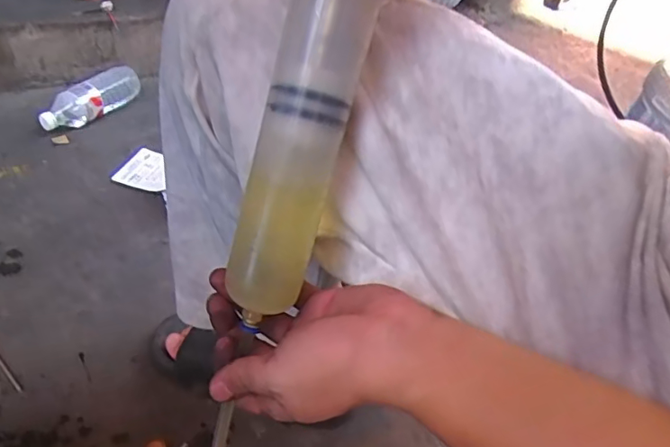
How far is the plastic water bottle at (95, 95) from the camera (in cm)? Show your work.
Endpoints: (39, 125), (137, 76)
Real span ~ 22.2 cm
Span in pixels = sqrt((137 - 39)**2 + (125 - 76)**2) = 110 px
Focal length ~ 540 px
Depth = focal length * real span / span in pixels = 540 * 22.2 / 110 = 109.0 cm
